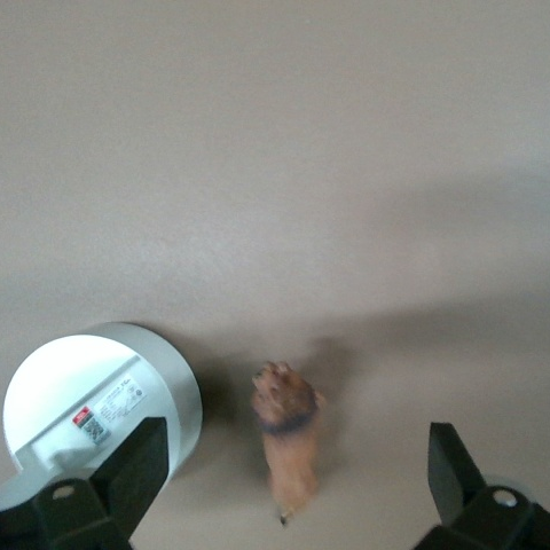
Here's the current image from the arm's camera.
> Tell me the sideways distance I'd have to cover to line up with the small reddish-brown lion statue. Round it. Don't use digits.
Left: one centimetre
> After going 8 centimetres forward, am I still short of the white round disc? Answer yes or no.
Yes
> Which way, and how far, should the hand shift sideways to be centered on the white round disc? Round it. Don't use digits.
Left: twelve centimetres
